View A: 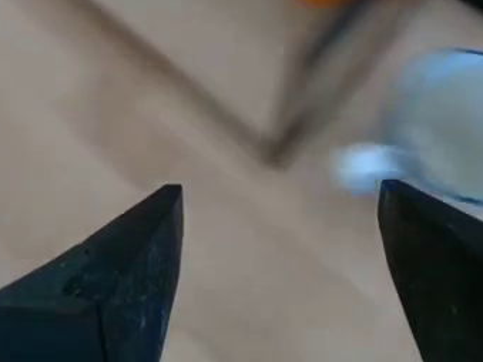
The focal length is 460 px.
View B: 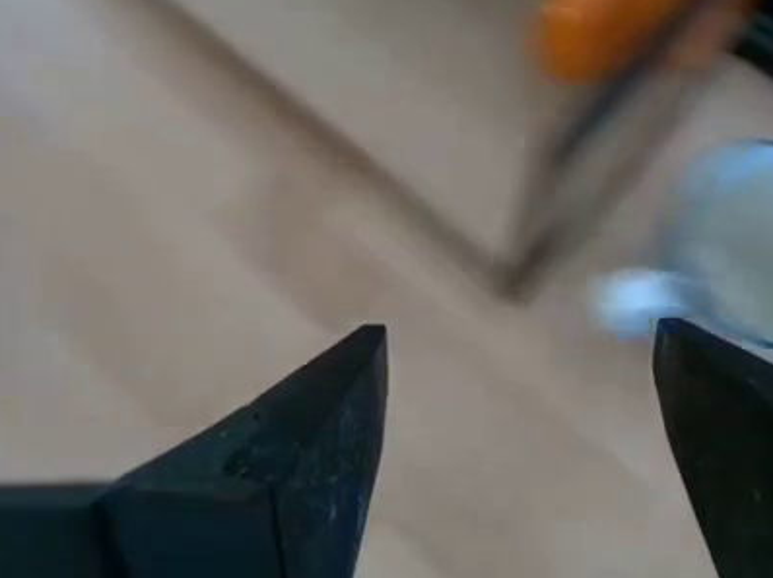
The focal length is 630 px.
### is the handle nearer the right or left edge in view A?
right

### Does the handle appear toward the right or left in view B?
right

